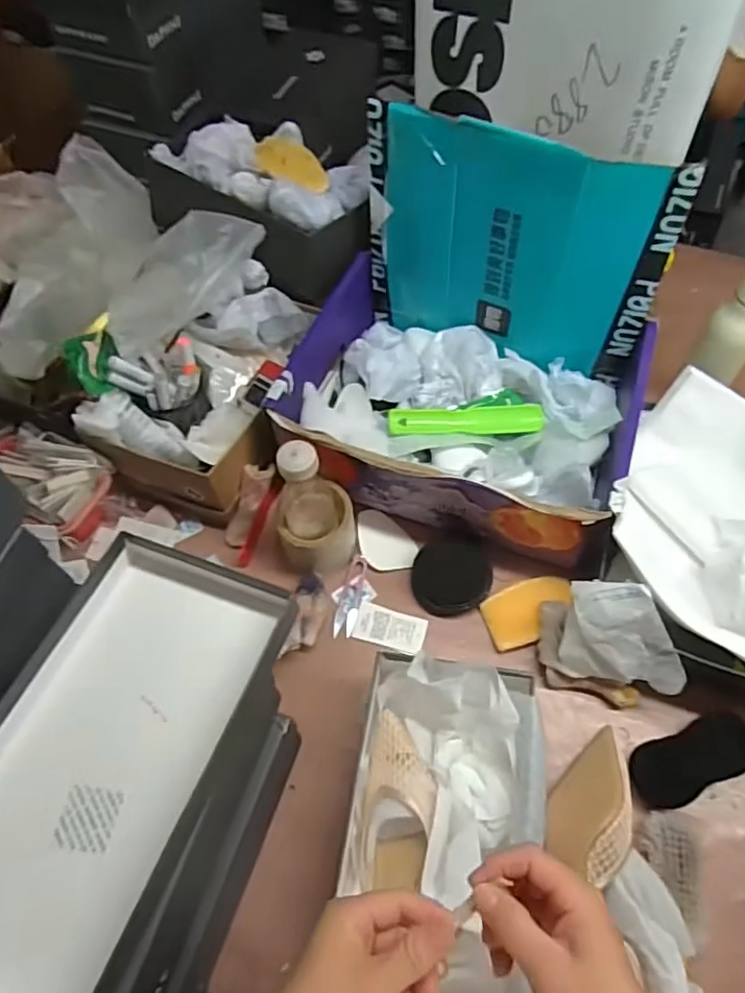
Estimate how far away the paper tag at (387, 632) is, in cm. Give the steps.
Opposite edges: (348, 617), (424, 640)
Actual span ~ 9.3 cm
Span in the image = sqrt((424 - 348)**2 + (640 - 617)**2) = 79 px
Focal length ~ 610 px
Depth = focal length * actual span / span in the image = 610 * 9.3 / 79 = 71.8 cm
